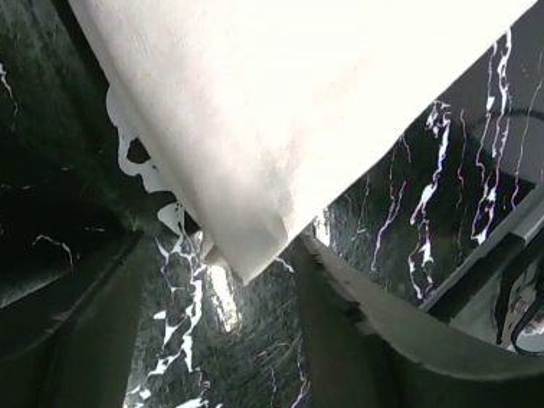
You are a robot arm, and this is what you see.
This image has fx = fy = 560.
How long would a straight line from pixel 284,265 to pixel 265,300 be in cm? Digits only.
1.5
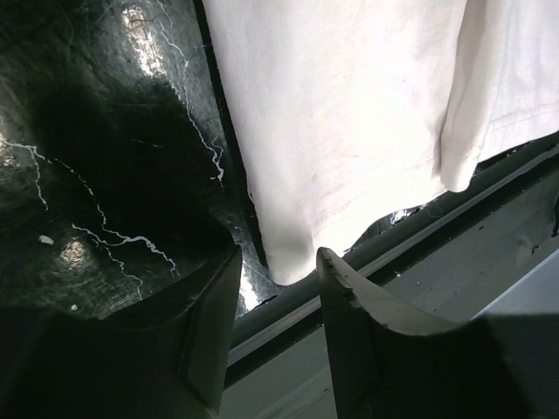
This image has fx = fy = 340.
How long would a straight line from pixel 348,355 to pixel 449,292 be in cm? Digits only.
22.4
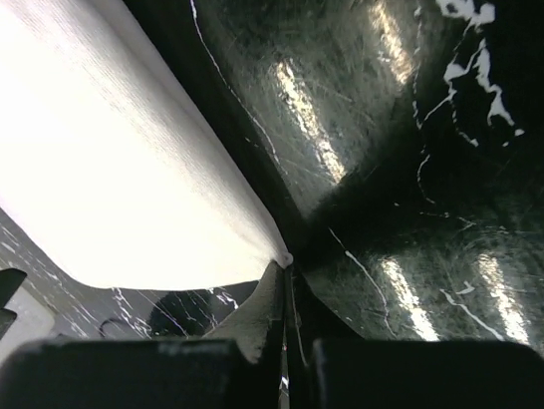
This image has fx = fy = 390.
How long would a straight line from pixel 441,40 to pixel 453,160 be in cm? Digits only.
2.7
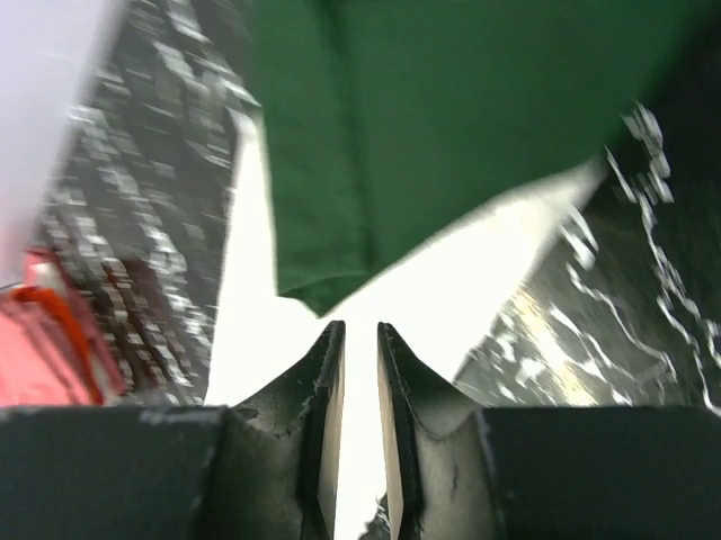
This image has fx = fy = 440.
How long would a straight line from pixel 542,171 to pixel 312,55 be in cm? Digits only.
16.5
